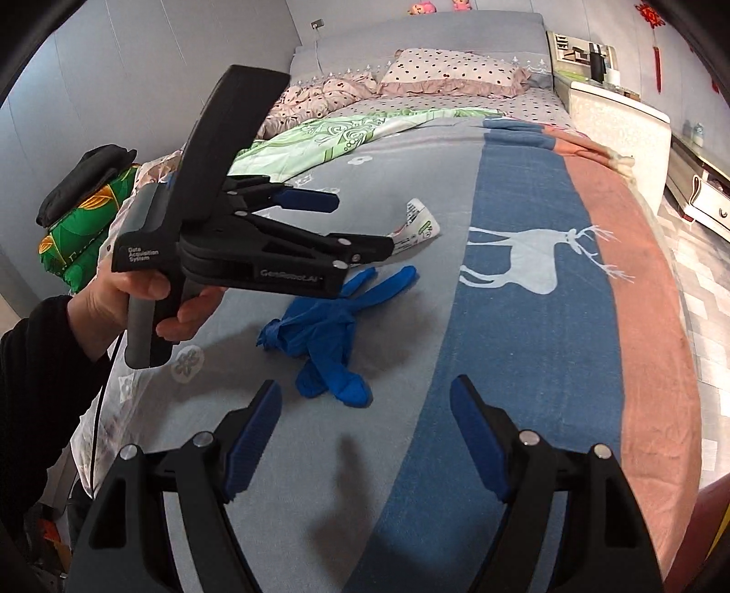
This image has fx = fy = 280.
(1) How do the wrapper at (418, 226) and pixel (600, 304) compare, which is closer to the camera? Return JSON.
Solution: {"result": "pixel (600, 304)"}
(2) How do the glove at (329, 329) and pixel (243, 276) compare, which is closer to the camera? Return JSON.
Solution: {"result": "pixel (243, 276)"}
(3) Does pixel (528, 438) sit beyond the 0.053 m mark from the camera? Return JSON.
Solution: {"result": true}
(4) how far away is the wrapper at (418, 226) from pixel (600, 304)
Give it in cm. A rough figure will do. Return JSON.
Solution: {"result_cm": 17}
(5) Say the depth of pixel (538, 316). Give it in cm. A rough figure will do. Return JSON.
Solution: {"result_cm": 17}
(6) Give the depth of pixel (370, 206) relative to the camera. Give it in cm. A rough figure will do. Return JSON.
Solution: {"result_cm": 34}
